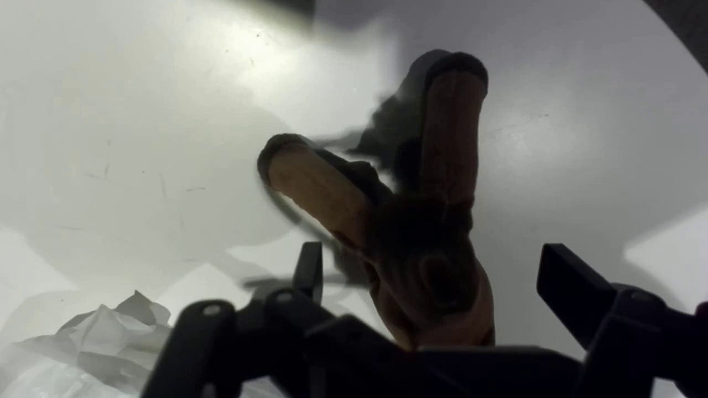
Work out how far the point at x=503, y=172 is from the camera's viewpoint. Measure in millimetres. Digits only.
232
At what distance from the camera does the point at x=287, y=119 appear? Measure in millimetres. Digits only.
225
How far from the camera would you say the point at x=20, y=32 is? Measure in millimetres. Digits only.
214
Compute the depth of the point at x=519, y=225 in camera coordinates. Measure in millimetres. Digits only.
241
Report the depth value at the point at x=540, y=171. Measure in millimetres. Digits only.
232
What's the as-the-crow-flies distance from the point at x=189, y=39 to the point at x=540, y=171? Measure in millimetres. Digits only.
205
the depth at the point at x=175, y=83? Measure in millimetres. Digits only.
220
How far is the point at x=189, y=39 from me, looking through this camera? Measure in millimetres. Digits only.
214
